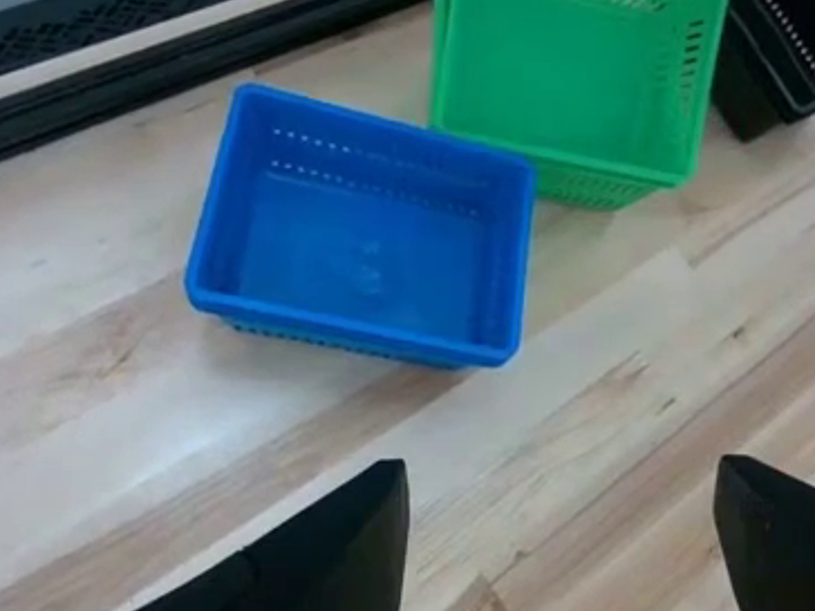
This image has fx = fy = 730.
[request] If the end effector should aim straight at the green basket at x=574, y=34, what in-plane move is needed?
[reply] Right: 39 mm and up: 96 mm
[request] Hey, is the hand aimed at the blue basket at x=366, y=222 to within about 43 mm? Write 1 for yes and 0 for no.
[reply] 0
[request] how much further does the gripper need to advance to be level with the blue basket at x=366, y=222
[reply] 319 mm
